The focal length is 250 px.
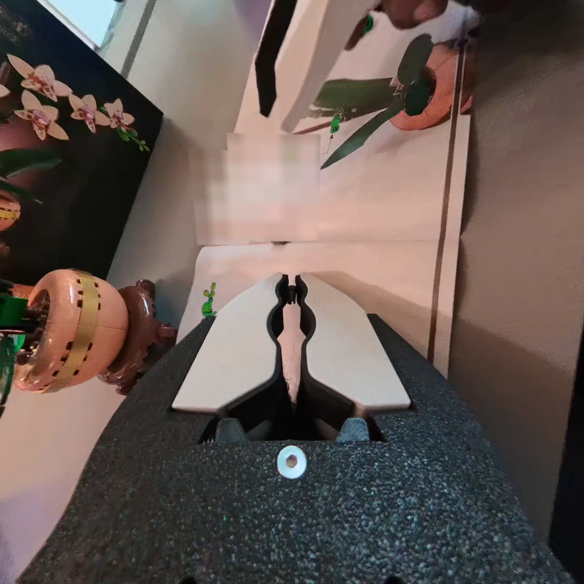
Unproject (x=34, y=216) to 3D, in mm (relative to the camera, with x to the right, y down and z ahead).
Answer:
(-238, -70, 226)

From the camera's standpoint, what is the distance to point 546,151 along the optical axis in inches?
4.05

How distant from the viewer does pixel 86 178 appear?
251 millimetres

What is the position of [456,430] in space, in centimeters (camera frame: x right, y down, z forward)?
(3.9, 3.3, 5.8)

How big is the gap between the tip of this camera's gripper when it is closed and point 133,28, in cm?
66.0

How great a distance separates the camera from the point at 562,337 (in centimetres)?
8.8

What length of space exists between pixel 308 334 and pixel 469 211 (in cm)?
9.3

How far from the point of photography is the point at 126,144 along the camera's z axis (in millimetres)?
275

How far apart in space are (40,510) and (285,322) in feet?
1.045

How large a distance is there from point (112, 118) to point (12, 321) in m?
0.237

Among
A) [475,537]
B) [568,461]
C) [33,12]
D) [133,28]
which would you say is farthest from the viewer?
[133,28]

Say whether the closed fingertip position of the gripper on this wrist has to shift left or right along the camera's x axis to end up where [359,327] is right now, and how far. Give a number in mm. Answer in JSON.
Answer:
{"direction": "right", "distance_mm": 24}

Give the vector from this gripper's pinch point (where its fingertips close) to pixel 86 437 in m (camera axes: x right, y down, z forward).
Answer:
(-0.190, 0.143, 0.083)

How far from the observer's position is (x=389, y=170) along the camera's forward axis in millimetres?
136

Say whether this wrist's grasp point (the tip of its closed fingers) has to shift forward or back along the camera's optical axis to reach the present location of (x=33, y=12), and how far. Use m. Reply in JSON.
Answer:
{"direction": "forward", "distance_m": 0.060}

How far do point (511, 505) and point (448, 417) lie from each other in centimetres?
1.7

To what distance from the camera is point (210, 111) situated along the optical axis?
0.826 feet

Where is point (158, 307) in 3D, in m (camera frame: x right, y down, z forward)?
(-0.119, 0.014, 0.218)

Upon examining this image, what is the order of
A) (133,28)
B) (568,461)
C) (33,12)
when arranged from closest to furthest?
(568,461)
(33,12)
(133,28)

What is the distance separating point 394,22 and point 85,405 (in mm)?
356

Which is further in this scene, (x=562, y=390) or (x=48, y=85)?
(x=48, y=85)

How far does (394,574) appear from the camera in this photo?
37 mm

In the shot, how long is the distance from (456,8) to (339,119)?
0.080m

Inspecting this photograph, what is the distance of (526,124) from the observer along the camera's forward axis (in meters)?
0.109

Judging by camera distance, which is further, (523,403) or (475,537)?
(523,403)

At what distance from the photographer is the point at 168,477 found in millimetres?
48

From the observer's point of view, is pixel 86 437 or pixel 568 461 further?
pixel 86 437
